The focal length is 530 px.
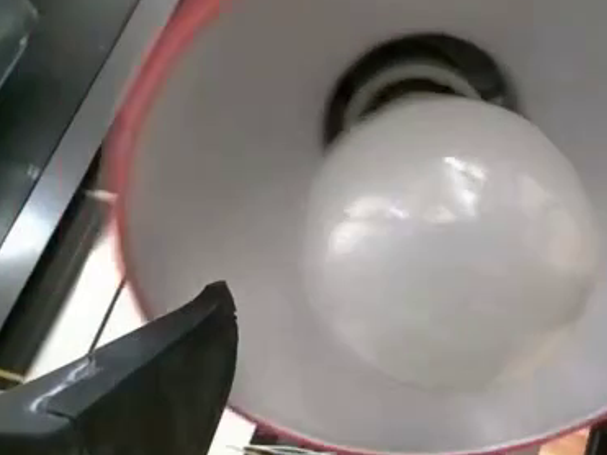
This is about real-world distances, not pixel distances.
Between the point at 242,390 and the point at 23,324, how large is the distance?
3.60 m

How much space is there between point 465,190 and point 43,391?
72 millimetres

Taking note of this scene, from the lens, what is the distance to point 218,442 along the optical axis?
3034mm

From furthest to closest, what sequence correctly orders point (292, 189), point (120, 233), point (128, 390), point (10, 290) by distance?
point (10, 290), point (292, 189), point (120, 233), point (128, 390)

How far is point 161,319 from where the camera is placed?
0.301ft

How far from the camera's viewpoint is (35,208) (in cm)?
335.2

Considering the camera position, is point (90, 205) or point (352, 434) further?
point (90, 205)

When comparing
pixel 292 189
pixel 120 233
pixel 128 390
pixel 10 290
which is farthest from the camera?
pixel 10 290

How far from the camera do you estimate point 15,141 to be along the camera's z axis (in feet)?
11.00

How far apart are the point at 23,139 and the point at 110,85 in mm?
582

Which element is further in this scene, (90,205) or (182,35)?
(90,205)

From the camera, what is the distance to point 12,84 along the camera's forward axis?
3377 mm

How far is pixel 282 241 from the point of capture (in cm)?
12.9

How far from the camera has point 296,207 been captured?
12.8 centimetres

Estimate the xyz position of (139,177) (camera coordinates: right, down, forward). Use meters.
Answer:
(-0.029, -0.009, 0.100)

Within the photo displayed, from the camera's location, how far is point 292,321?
5.16 inches

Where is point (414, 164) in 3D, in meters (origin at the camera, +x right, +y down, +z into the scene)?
(0.022, -0.012, 0.101)

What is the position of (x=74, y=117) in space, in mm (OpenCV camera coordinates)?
(-1369, -673, 3436)

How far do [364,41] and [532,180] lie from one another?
0.04m

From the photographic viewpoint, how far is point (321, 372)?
132 millimetres

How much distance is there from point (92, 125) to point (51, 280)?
962mm

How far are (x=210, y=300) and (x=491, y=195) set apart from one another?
0.06m

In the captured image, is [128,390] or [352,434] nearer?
[128,390]
